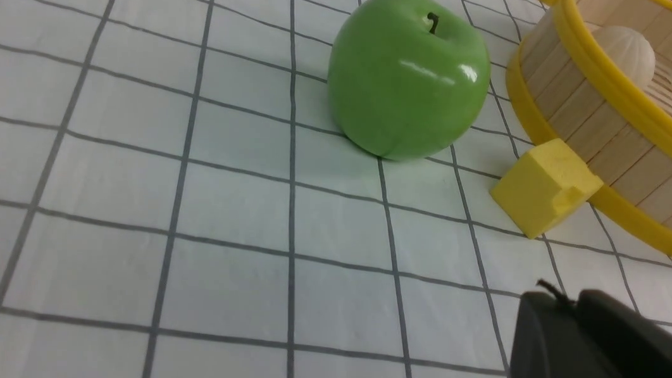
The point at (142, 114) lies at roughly 24.2 centimetres from the camera.
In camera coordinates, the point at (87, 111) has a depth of 23.1 centimetres.
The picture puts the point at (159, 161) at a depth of 23.0 centimetres.
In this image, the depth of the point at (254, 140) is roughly 25.9 centimetres.
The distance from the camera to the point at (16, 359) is 16.5 centimetres.
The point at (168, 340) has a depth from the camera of 18.6 centimetres.
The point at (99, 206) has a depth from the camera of 20.7 centimetres.
